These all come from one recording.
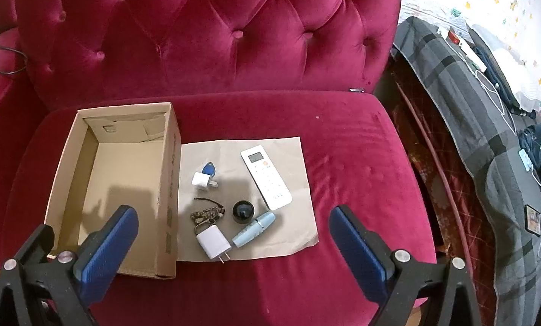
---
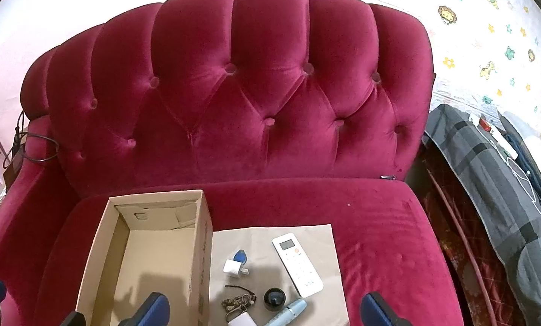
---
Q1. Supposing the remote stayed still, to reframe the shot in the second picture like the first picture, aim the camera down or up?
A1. down

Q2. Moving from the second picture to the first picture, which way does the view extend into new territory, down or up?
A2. down

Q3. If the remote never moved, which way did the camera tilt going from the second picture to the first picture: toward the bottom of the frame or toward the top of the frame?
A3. toward the bottom of the frame

